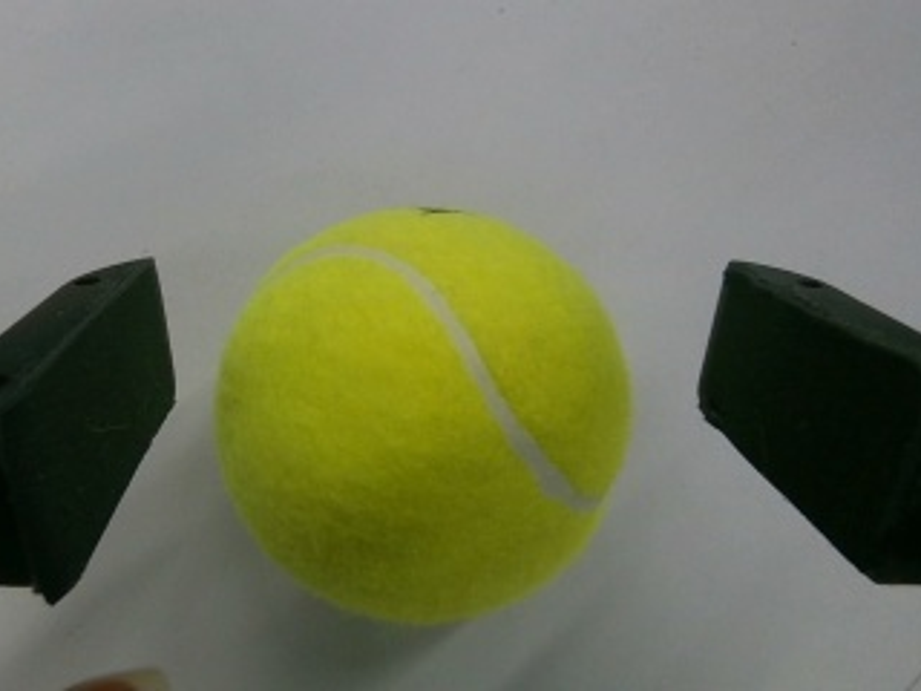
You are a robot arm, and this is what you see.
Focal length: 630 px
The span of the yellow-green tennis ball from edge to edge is 0.057 m.
